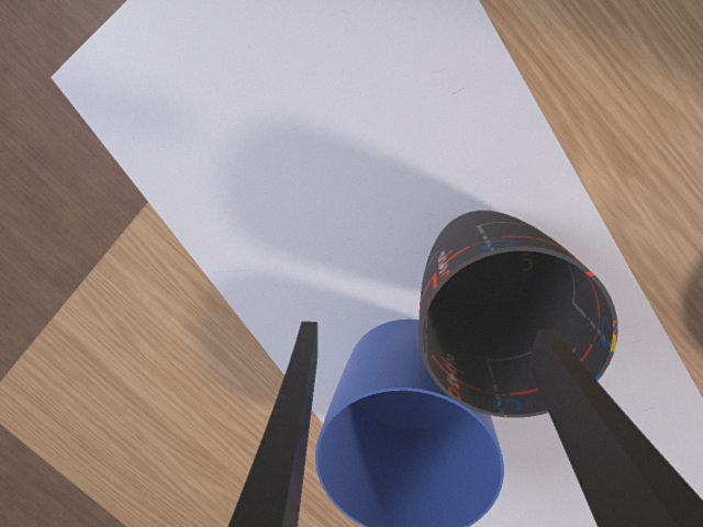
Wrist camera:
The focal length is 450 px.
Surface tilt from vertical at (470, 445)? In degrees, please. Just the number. 4
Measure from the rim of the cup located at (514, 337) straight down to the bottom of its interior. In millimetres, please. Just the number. 115
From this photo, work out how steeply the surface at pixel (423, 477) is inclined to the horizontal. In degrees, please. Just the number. 87
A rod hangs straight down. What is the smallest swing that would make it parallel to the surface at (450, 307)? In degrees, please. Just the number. 8
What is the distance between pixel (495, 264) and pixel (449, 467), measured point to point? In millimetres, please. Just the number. 150
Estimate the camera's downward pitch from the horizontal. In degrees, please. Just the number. 70
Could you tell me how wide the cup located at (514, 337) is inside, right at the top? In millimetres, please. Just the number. 85
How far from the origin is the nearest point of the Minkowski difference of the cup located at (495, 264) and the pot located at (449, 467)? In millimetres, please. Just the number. 13
